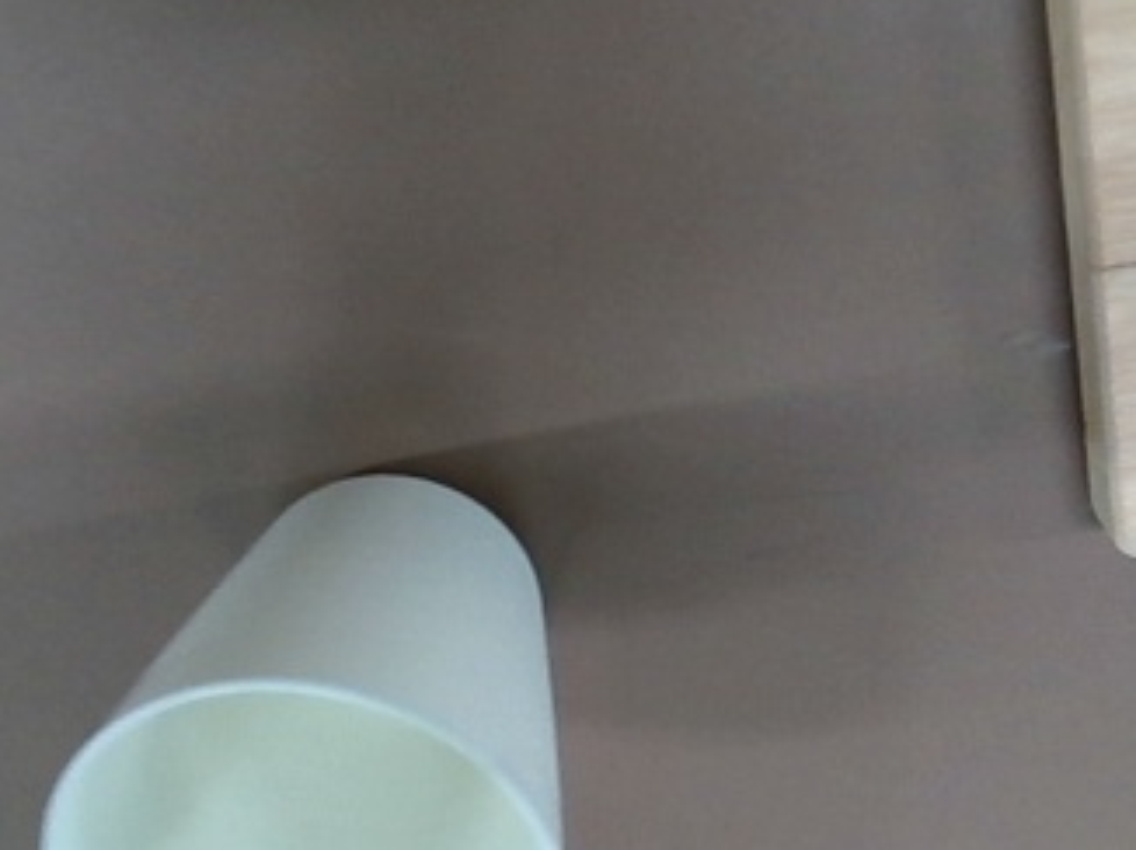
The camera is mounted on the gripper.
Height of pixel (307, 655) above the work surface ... 7.3 centimetres
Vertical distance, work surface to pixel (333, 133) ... 0.0 centimetres
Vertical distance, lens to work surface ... 22.5 centimetres
